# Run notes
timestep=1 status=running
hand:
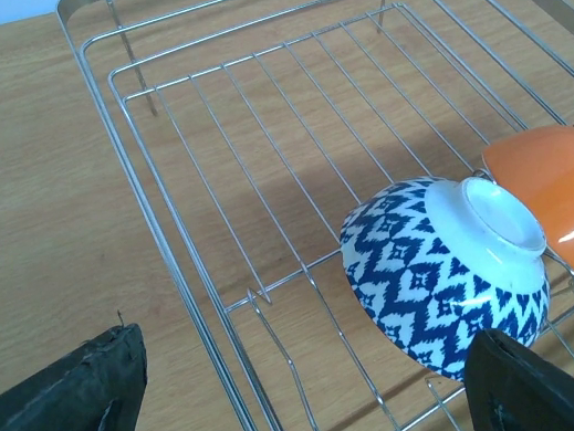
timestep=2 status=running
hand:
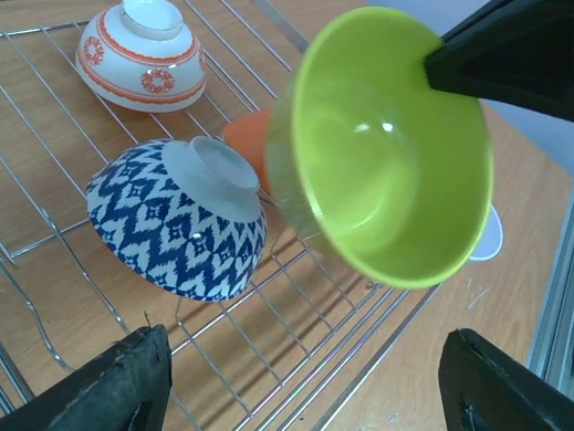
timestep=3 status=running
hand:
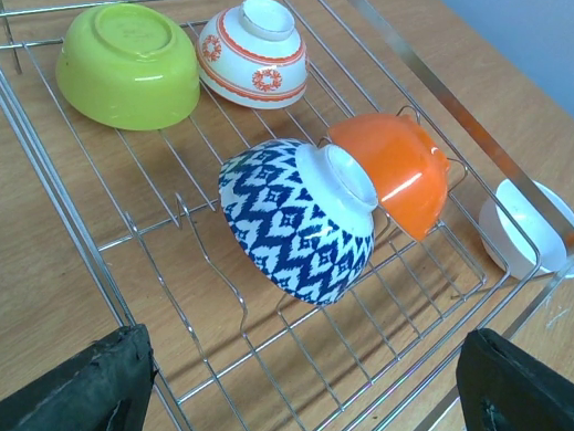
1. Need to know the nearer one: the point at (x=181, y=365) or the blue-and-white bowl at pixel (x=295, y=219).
blue-and-white bowl at pixel (x=295, y=219)
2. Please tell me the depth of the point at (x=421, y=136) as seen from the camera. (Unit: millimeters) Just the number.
319
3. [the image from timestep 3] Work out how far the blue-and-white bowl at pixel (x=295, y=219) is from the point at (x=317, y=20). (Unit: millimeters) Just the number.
405
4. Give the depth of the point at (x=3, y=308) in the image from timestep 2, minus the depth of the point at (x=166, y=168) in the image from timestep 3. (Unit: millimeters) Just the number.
-80
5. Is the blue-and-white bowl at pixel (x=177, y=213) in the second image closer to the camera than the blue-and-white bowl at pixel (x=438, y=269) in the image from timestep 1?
no
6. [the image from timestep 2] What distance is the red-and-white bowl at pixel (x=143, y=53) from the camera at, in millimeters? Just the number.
352
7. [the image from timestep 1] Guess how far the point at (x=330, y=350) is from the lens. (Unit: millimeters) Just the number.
288
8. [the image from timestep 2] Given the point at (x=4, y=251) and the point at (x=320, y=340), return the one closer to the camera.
point at (x=4, y=251)
